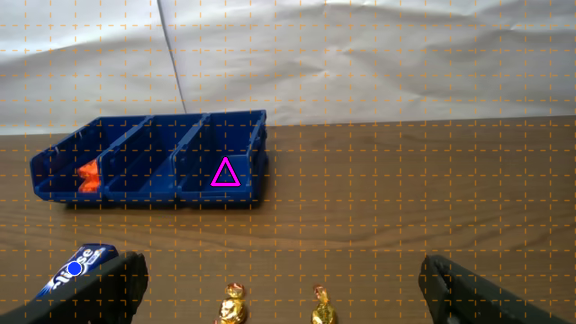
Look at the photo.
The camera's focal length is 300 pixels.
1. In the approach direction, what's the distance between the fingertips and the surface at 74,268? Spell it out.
Thirteen centimetres.
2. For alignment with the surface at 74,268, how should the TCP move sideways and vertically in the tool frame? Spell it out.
Left twenty-one centimetres / down fifteen centimetres.
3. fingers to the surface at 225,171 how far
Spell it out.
Thirty-seven centimetres.
